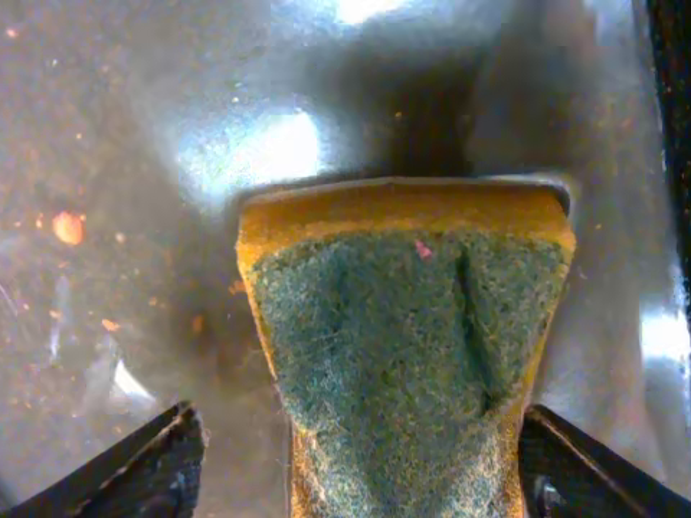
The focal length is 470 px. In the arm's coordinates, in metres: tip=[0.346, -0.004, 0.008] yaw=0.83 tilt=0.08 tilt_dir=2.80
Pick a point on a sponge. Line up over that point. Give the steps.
Sponge: at (402, 274)
Where the gripper would land: (357, 428)
Offset right in the picture ~ 0.007 m
Offset up in the picture ~ 0.039 m
Picture right, in the arm's axes = (cos(yaw), sin(yaw)) = (cos(0.83), sin(0.83)) = (0.675, 0.738)
Picture up, in the arm's axes = (-sin(yaw), cos(yaw)) = (-0.738, 0.675)
Move = offset right * picture right + offset up * picture up = 0.007 * (0.675, 0.738) + 0.039 * (-0.738, 0.675) = (-0.024, 0.031) m
New position = tip + move = (0.346, -0.004) + (-0.024, 0.031) = (0.322, 0.027) m
Length of the move = sqrt((-0.024)**2 + 0.031**2) = 0.039 m
Lined up to begin with (within 0.02 m)? 0.039 >= 0.02, so no
